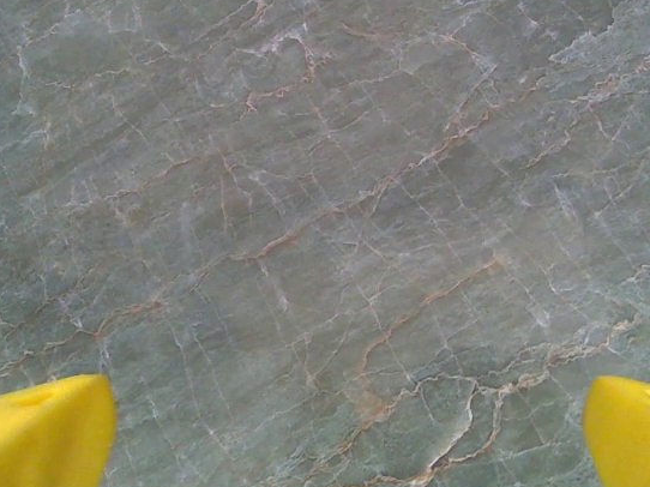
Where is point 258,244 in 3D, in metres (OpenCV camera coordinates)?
(-0.027, 0.000, 0.190)

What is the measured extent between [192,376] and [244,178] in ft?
0.268

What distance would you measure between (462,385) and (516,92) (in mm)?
114

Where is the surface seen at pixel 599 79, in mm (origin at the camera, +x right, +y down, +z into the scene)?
(106, -64, 173)

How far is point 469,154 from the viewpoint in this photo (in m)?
0.178

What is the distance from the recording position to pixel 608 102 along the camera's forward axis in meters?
0.170

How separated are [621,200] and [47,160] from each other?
252 millimetres

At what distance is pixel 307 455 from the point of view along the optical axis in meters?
0.163

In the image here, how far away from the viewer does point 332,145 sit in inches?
7.63

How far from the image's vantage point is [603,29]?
0.178 meters

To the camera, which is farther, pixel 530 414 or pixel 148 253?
pixel 148 253

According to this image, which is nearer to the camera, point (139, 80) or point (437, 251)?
point (437, 251)

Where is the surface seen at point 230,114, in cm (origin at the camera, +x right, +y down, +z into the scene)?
(-4.2, -5.8, 21.1)

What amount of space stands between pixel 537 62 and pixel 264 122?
0.383ft

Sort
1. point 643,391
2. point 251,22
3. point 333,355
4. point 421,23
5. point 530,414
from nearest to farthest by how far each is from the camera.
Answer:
point 643,391
point 530,414
point 333,355
point 421,23
point 251,22

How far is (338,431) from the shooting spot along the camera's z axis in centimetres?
16.3

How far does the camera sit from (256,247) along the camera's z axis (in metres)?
0.190

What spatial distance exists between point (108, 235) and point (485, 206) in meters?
0.159

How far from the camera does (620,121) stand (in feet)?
0.546

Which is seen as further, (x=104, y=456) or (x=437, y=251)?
(x=437, y=251)

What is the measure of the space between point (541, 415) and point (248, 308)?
4.28 inches

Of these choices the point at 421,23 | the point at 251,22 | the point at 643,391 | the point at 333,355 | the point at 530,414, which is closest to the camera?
the point at 643,391

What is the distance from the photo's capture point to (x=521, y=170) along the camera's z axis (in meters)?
0.171
